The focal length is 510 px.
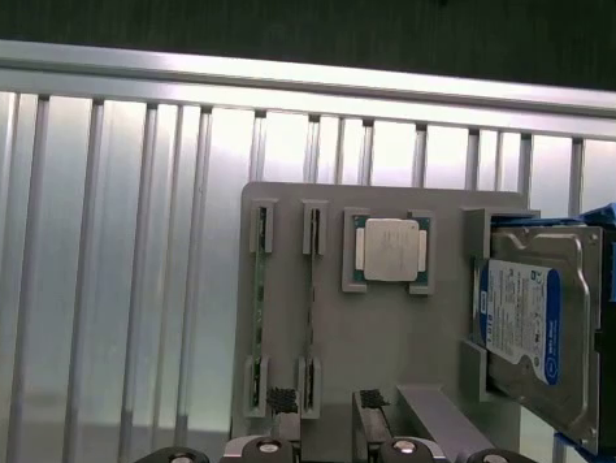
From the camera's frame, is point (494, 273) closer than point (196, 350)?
Yes

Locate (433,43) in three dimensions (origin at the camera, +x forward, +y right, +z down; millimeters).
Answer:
(1244, 308, -462)

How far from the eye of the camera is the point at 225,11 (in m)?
1.214

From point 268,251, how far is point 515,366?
16.7 centimetres

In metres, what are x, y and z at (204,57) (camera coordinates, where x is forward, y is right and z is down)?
(0.373, -0.076, -0.128)

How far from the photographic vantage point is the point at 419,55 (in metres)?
1.240

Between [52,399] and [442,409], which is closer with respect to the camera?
[442,409]

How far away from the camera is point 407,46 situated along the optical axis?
1.239 metres

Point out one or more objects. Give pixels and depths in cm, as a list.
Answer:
- rams [261,320]: 36.4 cm
- holder [335,338]: 36.8 cm

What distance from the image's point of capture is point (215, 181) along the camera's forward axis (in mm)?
372

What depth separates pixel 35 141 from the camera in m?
0.368

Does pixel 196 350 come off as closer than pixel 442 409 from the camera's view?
No

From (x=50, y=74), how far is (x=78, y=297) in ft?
0.539

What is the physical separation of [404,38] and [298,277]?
1.038 metres

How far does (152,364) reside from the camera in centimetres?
37.0

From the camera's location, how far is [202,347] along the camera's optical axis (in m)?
0.371

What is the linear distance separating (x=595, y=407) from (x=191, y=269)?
260 mm

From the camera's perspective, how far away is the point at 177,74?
37.2cm
